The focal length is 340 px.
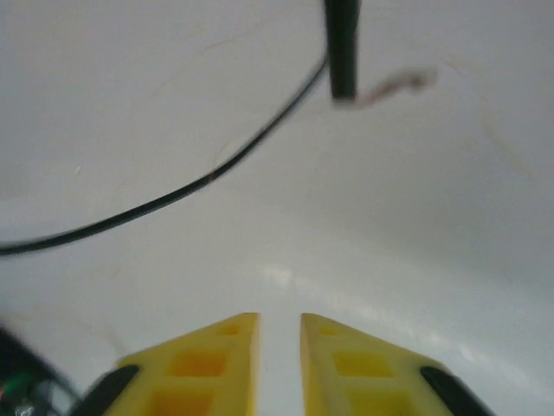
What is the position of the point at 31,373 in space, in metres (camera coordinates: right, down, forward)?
(-0.203, 0.138, 0.281)

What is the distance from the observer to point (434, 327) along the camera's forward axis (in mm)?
136

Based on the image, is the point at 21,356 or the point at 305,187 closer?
the point at 305,187

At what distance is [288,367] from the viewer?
170mm

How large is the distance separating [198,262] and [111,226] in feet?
0.240

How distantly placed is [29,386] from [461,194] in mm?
348

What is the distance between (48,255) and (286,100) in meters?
0.223

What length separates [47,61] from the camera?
0.759 ft

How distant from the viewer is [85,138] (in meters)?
0.222

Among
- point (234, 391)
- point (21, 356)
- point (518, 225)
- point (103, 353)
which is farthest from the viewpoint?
point (21, 356)

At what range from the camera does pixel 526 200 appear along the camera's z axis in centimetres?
11.8

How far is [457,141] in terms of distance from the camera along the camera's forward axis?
126mm

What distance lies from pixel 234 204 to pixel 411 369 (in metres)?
0.124

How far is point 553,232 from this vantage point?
115mm

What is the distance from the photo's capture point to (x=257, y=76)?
160 millimetres

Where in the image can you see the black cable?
[173, 198]

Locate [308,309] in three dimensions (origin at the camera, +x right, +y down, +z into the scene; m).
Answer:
(0.016, 0.048, 0.161)

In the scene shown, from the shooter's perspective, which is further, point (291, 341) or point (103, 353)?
point (103, 353)
